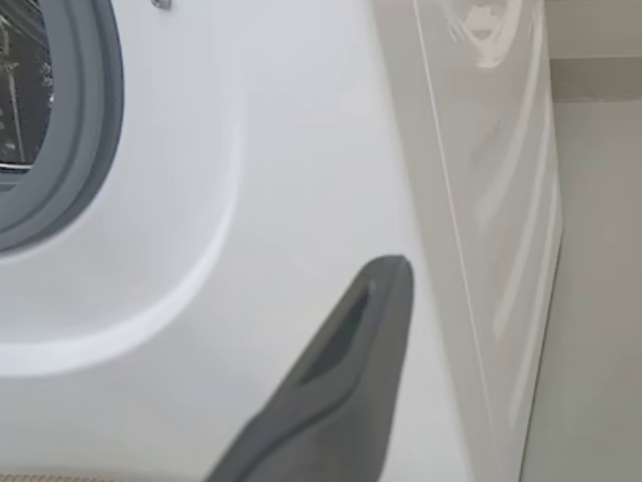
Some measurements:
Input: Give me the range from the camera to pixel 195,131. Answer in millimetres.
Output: The depth is 393 millimetres.
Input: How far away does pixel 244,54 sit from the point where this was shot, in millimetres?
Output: It's roughly 337 millimetres from the lens.
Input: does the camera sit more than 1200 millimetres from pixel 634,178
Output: No.
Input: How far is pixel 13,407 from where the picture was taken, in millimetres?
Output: 555 millimetres, roughly.
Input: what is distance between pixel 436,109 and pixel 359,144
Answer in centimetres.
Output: Straight line: 6 centimetres.
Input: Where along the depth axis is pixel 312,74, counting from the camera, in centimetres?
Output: Maybe 33 centimetres.
